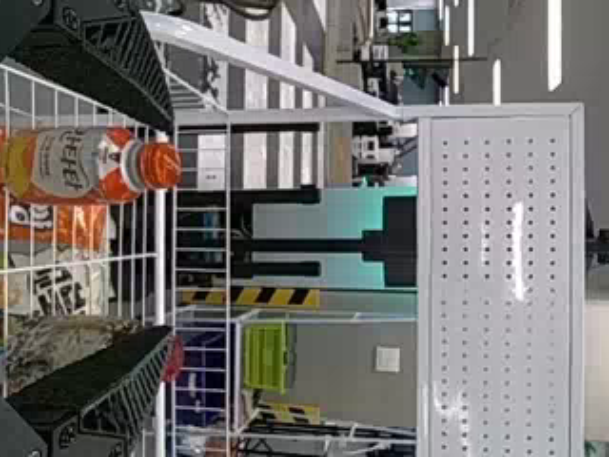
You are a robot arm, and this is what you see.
what depth is the spot at pixel 333,256 at
7.3 feet.
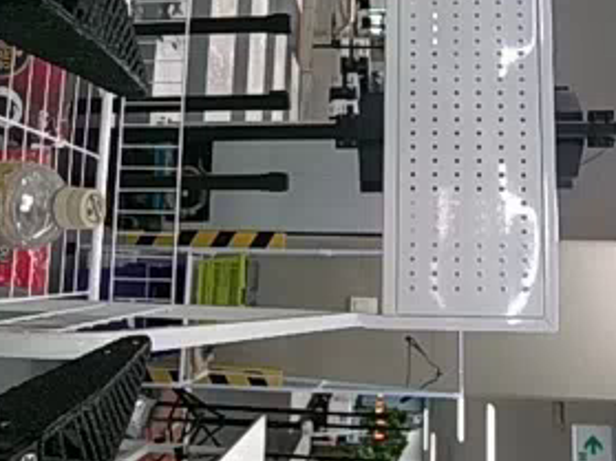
what depth is the spot at pixel 261,228 at
7.5 feet.
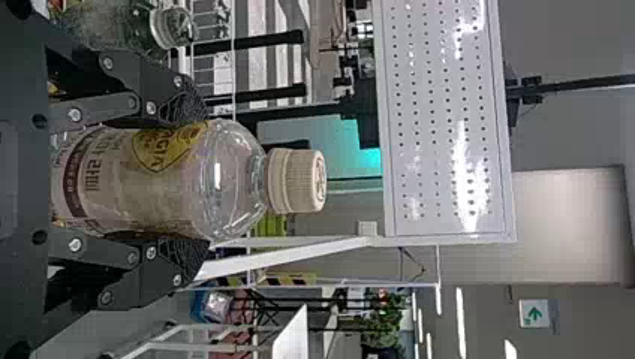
what depth is the spot at pixel 466,144 at
1.6 feet.
